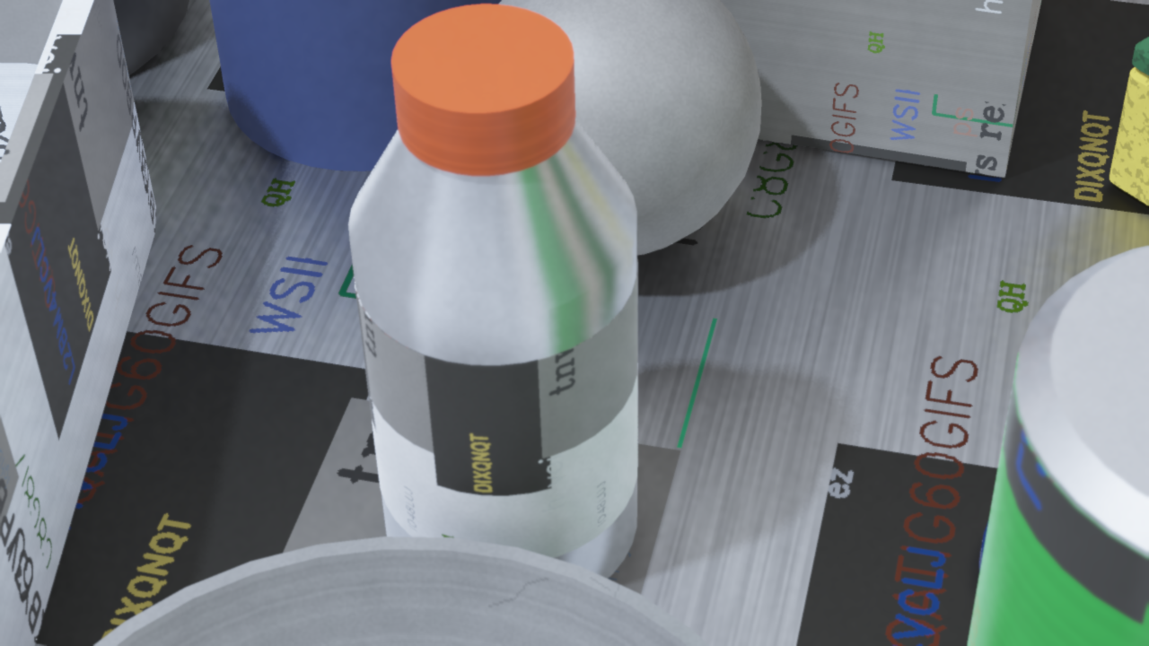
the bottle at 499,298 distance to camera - 0.350 m
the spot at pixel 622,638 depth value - 0.368 m
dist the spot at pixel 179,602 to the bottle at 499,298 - 0.080 m
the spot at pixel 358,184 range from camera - 0.501 m
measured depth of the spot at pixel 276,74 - 0.490 m
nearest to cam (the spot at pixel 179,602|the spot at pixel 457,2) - The spot at pixel 179,602
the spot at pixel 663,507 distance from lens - 0.425 m
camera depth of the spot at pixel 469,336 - 0.354 m
